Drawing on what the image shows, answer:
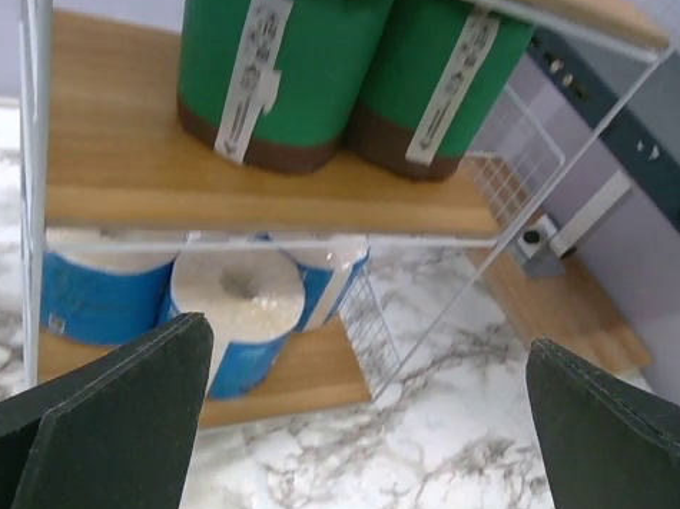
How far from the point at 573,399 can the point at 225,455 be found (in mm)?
428

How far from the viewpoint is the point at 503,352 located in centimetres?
70.0

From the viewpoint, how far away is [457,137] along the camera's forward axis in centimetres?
38.6

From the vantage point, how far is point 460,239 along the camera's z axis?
39.8 cm

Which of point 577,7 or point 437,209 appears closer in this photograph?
point 577,7

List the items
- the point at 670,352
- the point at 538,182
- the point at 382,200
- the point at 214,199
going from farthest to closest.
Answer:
the point at 538,182 → the point at 670,352 → the point at 382,200 → the point at 214,199

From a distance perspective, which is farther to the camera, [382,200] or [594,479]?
[382,200]

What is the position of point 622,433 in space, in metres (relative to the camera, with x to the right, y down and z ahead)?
(0.045, 0.029, 0.084)

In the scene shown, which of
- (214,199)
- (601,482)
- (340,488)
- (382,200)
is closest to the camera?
(601,482)

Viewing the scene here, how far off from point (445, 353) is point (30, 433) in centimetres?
60.9

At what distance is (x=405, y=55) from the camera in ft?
1.13

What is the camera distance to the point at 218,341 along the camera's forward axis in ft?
1.40

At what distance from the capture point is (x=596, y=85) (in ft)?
1.84

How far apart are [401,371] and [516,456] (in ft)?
0.52

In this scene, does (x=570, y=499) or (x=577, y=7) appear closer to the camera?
(x=570, y=499)

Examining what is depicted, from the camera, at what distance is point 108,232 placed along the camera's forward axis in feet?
0.95

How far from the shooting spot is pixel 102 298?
443 millimetres

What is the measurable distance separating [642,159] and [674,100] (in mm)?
145

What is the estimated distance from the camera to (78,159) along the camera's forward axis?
303 millimetres

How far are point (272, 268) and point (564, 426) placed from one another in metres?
0.39

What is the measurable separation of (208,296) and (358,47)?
8.89 inches

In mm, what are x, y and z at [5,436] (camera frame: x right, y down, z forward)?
(-46, 25, 79)

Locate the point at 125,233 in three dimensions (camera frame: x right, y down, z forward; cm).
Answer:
(-10.8, -1.0, 29.3)
